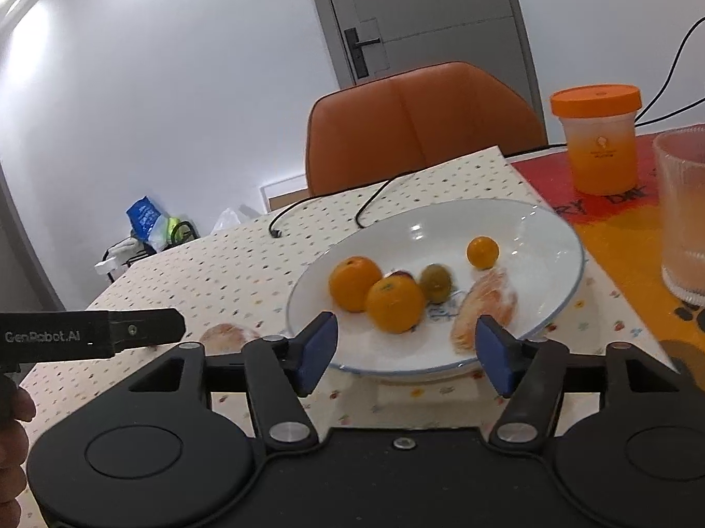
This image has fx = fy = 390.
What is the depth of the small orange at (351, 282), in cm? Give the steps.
True size ≈ 4.0 cm
Edge pixels: (339, 306), (365, 258)
Size in the image = sqrt((365 - 339)^2 + (306 - 258)^2) = 55 px
Distance = focal length * true size / size in the image = 390 * 4.0 / 55 = 28.4 cm
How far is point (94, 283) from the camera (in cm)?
199.5
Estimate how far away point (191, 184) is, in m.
1.771
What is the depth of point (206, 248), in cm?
54.9
